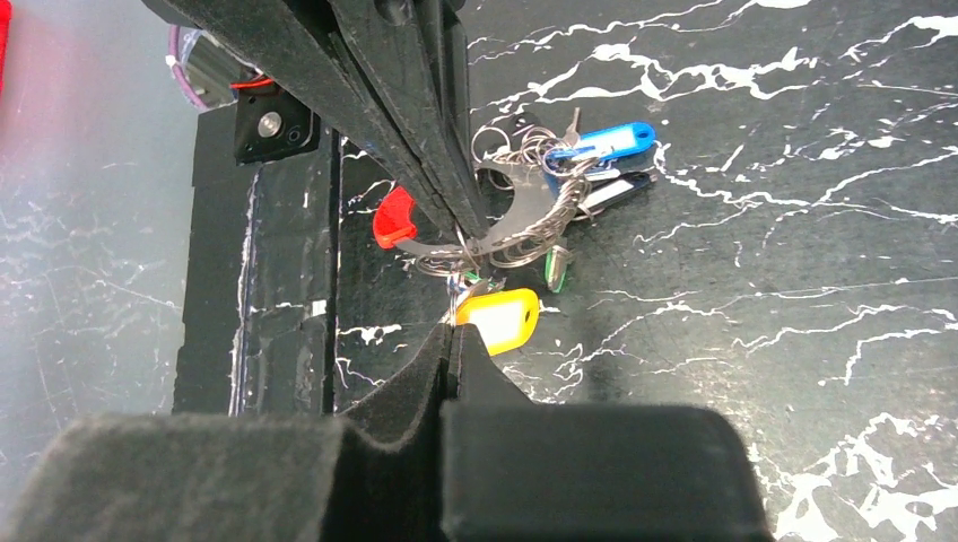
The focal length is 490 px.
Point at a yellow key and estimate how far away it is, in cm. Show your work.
Location: (501, 313)
Opposite edges: (494, 294), (505, 350)
Apparent size = √((505 - 494)² + (350 - 294)²) = 57 px
Actual size ≈ 2.1 cm
Depth = focal length × actual size / apparent size = 490 × 2.1 / 57 = 18.1 cm
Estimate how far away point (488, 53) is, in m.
0.32
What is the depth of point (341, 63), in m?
0.13
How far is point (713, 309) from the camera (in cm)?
24.3
